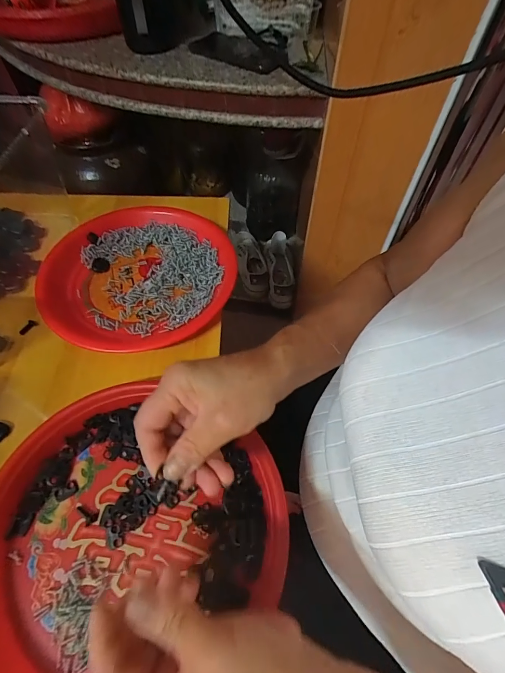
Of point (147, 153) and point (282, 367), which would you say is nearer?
point (282, 367)

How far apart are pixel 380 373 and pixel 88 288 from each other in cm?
35.5

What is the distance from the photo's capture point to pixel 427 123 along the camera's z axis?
0.538 metres

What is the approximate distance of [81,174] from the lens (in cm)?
91.7

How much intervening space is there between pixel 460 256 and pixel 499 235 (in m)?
0.024

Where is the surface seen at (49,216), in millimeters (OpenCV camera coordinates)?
(-285, -169, 483)

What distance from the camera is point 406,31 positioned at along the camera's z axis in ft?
1.521

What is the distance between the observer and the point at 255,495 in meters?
0.290

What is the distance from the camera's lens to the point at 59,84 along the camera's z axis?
0.630 meters

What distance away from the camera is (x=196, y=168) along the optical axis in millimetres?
1161

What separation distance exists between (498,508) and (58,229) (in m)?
0.554

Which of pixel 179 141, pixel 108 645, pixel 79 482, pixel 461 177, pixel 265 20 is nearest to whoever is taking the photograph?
pixel 108 645

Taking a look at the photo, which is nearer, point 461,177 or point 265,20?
point 461,177

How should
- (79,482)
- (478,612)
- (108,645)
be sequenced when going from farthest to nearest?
(79,482), (108,645), (478,612)

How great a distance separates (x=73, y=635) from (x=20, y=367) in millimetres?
255

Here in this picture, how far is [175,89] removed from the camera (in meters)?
0.565

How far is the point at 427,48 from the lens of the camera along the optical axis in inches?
19.56

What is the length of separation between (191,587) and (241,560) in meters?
0.061

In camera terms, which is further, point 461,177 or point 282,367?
point 461,177

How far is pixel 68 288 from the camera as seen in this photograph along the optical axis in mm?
403

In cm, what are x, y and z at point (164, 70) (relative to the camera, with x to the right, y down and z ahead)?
(-14.2, -43.1, 55.5)

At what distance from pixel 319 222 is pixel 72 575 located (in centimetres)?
67.6

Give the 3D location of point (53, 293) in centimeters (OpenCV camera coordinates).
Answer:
(-22.1, -4.7, 38.1)
